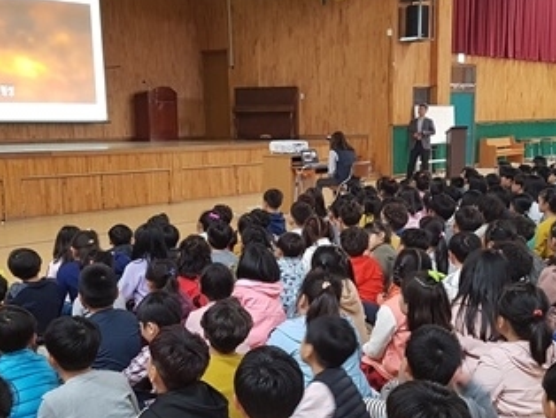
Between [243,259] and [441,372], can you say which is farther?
[243,259]

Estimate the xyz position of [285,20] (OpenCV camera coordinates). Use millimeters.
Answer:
(137, -3053, 12552)

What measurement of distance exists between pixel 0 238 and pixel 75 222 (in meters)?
1.13

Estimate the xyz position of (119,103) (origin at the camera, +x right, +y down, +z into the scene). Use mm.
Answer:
(-2589, -1716, 12689)

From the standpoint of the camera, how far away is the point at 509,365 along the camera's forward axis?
234 centimetres

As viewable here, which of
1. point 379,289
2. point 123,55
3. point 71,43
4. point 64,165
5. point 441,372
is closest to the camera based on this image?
point 441,372

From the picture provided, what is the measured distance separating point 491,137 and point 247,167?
221 inches

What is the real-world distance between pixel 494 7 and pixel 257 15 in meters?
4.20

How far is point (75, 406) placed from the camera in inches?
88.2

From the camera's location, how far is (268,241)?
400 centimetres

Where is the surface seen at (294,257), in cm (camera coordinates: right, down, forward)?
(8, 24, 375)

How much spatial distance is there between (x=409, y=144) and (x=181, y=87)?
428cm

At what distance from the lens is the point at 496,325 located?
2577 mm

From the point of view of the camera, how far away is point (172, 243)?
4237 millimetres

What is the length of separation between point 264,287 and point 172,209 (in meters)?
5.79

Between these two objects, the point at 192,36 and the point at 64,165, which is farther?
the point at 192,36

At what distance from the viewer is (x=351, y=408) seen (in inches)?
85.4

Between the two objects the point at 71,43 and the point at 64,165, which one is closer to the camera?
the point at 64,165

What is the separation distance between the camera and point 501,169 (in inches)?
289

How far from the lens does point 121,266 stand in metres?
4.03

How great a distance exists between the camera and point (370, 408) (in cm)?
251

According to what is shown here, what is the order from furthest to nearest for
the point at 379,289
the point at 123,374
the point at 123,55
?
the point at 123,55
the point at 379,289
the point at 123,374

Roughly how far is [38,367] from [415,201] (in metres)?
3.56
